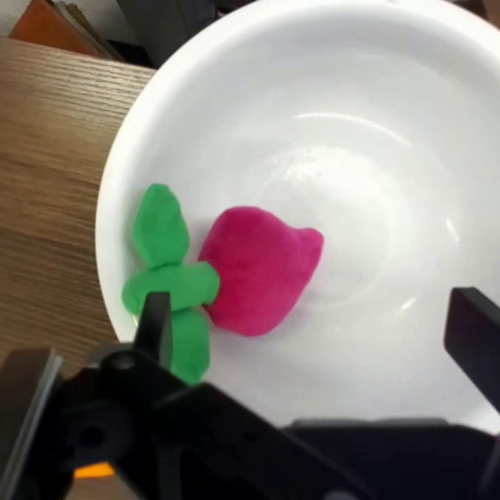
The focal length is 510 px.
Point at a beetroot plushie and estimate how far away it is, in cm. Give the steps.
Location: (262, 254)
Endpoints: (231, 331), (274, 216)
Span in pixels = √((274 - 231)² + (331 - 216)²) = 123 px
Real span ≈ 6.1 cm
Depth = focal length × real span / span in pixels = 510 × 6.1 / 123 = 25.3 cm
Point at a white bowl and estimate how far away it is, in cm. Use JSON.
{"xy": [360, 115], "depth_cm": 26.8}
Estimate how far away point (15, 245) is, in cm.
30.1
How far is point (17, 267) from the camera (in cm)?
30.1
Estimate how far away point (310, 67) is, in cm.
25.0
